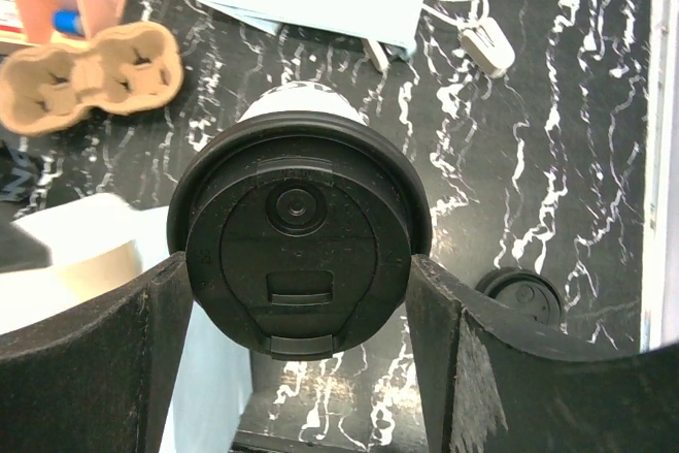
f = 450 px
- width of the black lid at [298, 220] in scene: 8 cm
